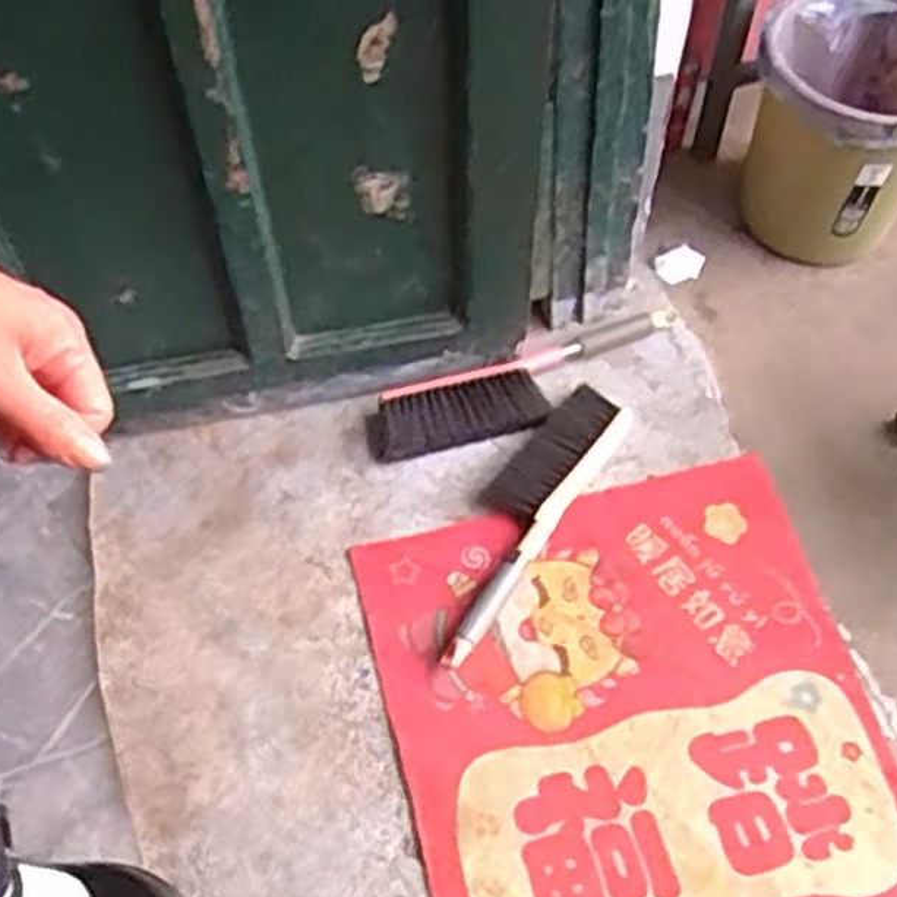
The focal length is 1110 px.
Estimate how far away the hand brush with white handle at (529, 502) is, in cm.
127.2
